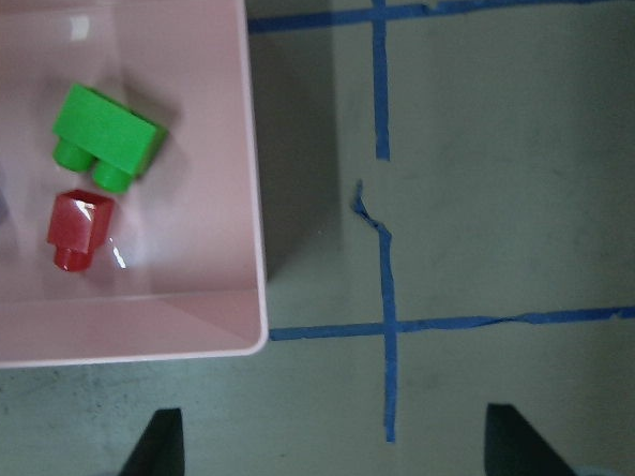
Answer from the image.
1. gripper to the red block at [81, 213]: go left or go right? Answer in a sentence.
For alignment with the red block at [81, 213], the direction of travel is left.
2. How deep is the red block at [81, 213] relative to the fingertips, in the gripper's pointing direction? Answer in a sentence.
The forward offset of the red block at [81, 213] from the gripper's fingertips along the gripper's pointing direction is 19.9 centimetres.
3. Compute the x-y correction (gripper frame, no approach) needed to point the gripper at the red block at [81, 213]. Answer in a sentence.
The sideways and vertical offset from the gripper's axis to the red block at [81, 213] is 16.4 centimetres left and 5.8 centimetres up.
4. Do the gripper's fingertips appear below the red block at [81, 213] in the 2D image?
Yes.
